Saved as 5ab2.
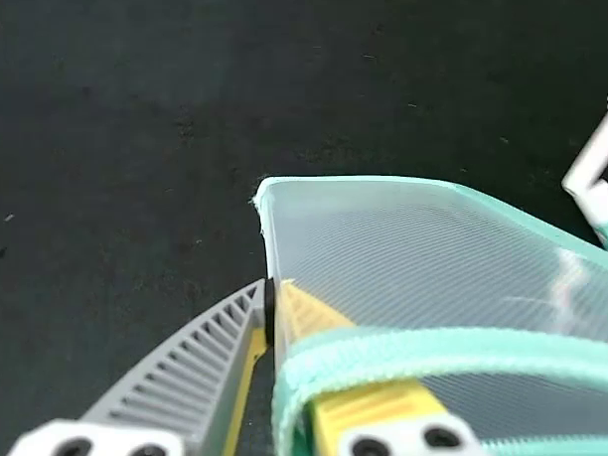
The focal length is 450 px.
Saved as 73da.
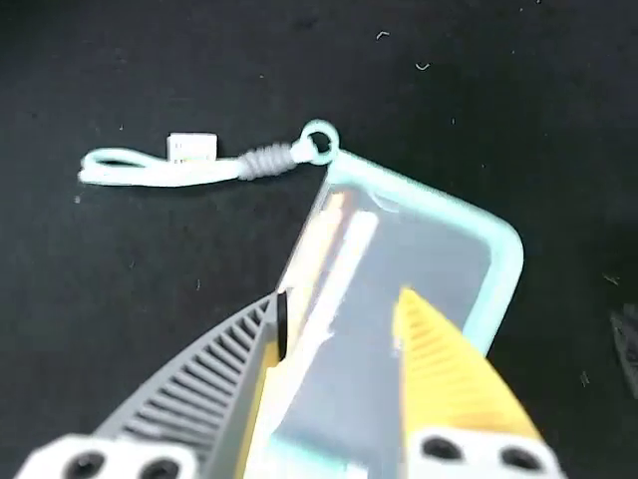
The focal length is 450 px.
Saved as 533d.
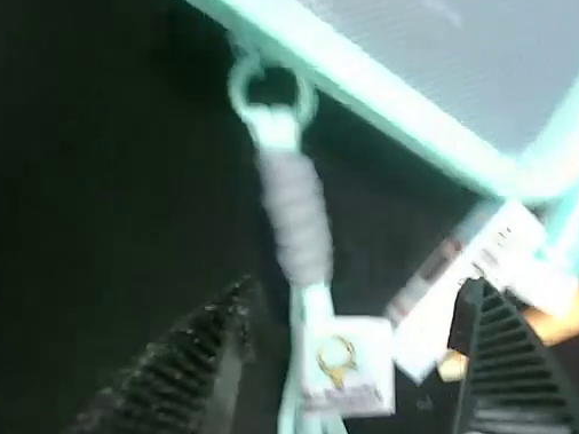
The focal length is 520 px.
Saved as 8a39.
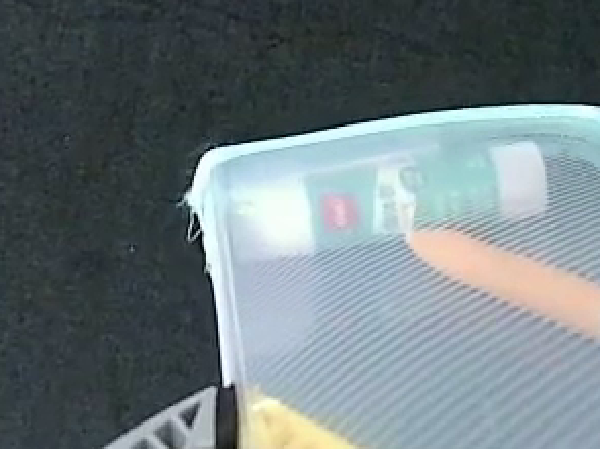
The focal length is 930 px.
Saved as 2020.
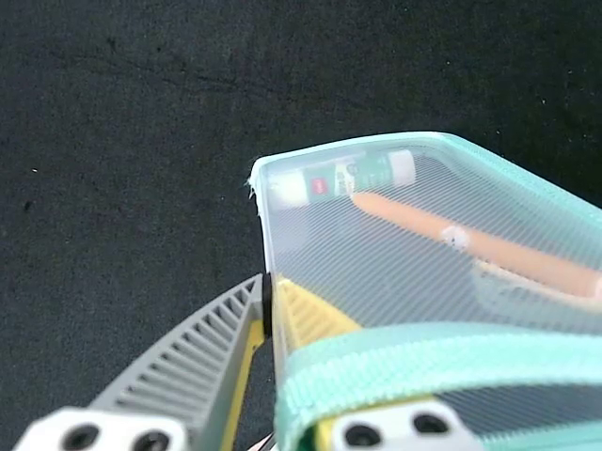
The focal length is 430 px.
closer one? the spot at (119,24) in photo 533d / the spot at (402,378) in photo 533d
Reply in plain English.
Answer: The spot at (119,24) in photo 533d, it seems.
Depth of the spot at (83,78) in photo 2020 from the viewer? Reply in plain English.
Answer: That's 0.266 metres.
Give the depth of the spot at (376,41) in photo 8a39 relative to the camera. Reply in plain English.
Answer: 0.267 metres from the camera.
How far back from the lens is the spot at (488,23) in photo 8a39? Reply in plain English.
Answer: I'd estimate 0.266 metres.
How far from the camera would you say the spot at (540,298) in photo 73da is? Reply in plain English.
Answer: Maybe 0.272 metres.
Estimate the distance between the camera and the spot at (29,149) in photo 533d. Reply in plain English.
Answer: It's 0.148 metres away.
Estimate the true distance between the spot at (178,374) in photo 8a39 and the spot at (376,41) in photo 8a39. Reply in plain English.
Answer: Roughly 0.111 metres.
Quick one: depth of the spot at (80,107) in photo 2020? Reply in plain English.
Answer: That's 0.267 metres.
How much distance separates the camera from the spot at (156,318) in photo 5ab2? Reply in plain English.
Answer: It's 0.293 metres away.
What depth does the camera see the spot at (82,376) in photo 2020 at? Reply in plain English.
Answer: Looks like 0.277 metres.
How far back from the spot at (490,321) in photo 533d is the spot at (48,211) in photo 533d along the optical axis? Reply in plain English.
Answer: Roughly 0.043 metres.
